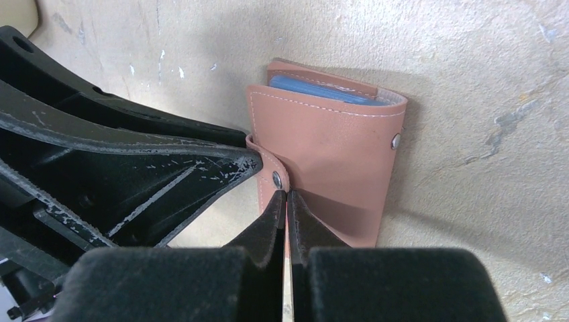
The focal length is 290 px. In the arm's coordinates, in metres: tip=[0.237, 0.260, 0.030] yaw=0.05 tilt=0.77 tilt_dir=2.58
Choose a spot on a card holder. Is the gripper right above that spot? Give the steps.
Card holder: at (325, 140)
Spot straight below the gripper: (312, 177)
Error right in the picture ≈ 0.019 m
Error up in the picture ≈ 0.034 m
Picture right, in the arm's axes = (cos(yaw), sin(yaw)) = (cos(0.05), sin(0.05)) = (0.999, 0.050)
Picture up, in the arm's axes = (-sin(yaw), cos(yaw)) = (-0.050, 0.999)
Move = error right · picture right + error up · picture up = 0.019 · (0.999, 0.050) + 0.034 · (-0.050, 0.999) = (0.017, 0.035) m
Goal = tip + move = (0.237, 0.260) + (0.017, 0.035) = (0.254, 0.295) m
Length of the move = √(0.017² + 0.035²) = 0.039 m
Lined up (within 0.02 m)? 0.039 ≥ 0.02, so no
